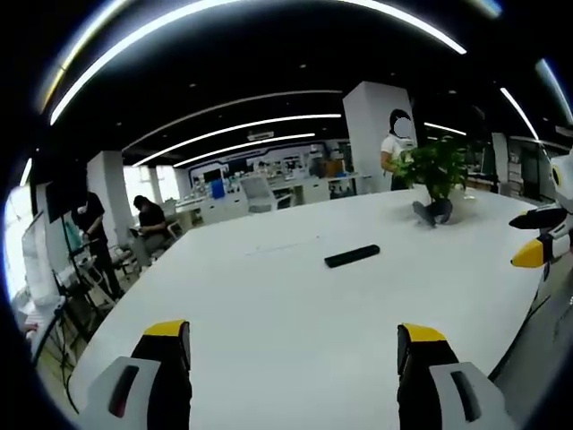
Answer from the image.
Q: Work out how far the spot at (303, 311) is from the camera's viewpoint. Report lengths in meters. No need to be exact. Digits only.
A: 0.31
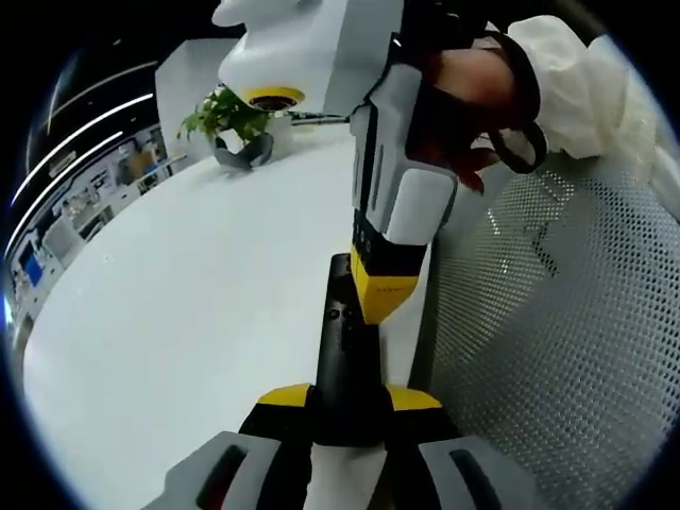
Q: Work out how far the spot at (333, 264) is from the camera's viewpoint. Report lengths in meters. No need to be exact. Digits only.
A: 0.18
